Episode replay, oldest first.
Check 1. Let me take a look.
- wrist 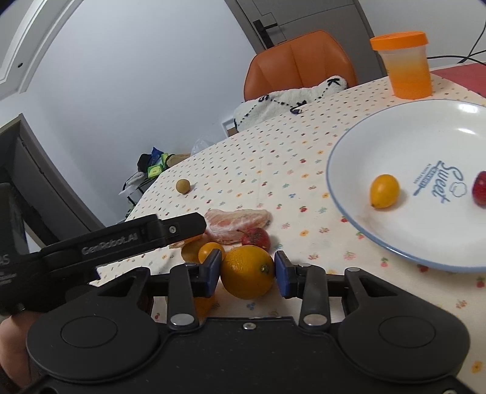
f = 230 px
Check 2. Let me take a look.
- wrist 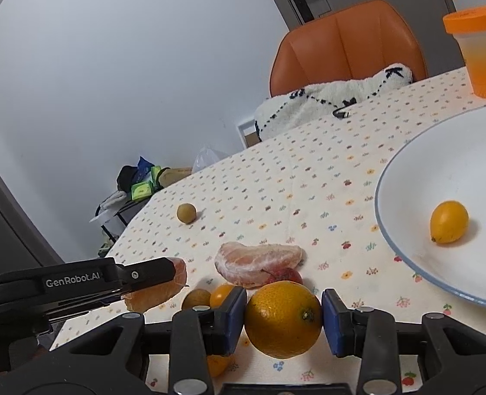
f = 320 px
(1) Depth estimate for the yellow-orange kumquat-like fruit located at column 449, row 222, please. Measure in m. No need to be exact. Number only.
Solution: 0.16
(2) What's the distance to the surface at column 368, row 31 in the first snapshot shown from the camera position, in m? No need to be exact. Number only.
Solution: 1.14
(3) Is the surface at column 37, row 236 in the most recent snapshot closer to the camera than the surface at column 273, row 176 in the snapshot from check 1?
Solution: no
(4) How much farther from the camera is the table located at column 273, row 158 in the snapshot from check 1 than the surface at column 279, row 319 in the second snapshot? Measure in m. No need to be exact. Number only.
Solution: 0.21
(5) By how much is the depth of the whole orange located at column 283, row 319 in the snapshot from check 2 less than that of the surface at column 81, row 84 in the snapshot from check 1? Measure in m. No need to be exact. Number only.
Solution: 1.37
